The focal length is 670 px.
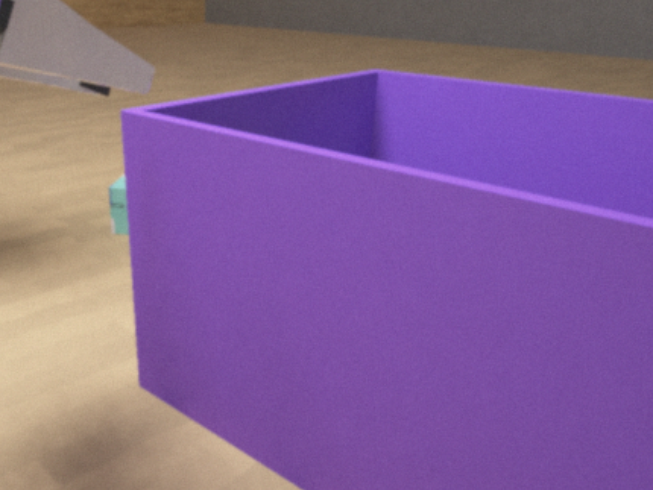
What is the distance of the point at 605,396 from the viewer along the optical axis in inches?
11.51

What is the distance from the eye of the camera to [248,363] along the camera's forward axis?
429mm

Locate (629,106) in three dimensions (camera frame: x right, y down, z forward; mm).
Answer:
(217, -98, 540)

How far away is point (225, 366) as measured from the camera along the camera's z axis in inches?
17.49

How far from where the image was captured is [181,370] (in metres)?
0.478

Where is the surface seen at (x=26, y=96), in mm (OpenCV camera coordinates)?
(-815, -405, 1760)

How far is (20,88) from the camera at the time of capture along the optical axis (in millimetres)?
1873

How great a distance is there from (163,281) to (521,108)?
0.326 meters

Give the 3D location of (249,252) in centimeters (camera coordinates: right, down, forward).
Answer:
(-4.7, 0.5, 40.1)

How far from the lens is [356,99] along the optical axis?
2.101 feet

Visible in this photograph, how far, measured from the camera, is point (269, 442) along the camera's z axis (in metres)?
0.436

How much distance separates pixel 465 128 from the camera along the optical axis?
61.9 centimetres

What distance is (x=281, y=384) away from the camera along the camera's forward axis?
0.414 metres
